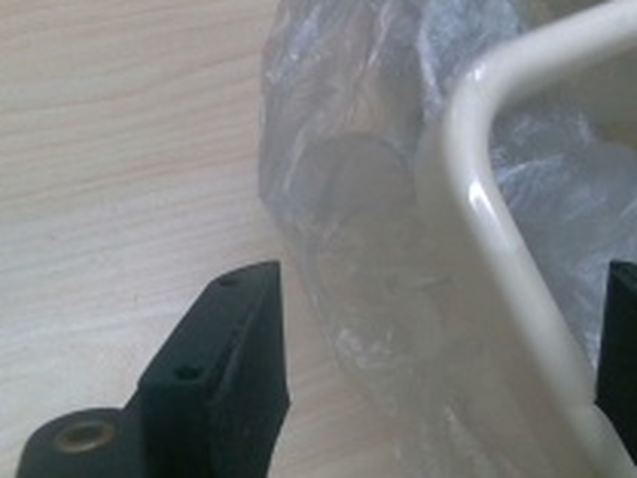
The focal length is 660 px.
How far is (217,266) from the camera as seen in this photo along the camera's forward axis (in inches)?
10.71

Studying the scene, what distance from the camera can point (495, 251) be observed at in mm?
99

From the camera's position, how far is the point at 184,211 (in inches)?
10.94

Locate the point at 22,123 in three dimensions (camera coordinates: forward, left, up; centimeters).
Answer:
(28.3, 11.9, 4.7)

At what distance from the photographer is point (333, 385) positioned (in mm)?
261

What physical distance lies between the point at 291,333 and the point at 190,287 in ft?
0.14

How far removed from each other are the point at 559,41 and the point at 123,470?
0.341 ft

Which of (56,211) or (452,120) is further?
(56,211)

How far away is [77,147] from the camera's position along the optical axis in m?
0.28

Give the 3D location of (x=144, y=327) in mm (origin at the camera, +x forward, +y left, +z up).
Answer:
(261, 66, -34)

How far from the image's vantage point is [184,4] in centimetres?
30.9

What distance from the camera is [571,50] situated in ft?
0.40

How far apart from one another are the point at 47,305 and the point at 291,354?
9.4 cm

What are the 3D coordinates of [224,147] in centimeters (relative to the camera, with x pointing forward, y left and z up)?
(28.9, 3.9, 3.9)

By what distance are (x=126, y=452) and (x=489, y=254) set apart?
5.9 centimetres

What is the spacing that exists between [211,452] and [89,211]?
0.22 m

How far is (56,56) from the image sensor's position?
0.965 ft

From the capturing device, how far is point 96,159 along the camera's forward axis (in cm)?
28.1

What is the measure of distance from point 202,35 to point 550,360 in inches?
9.93
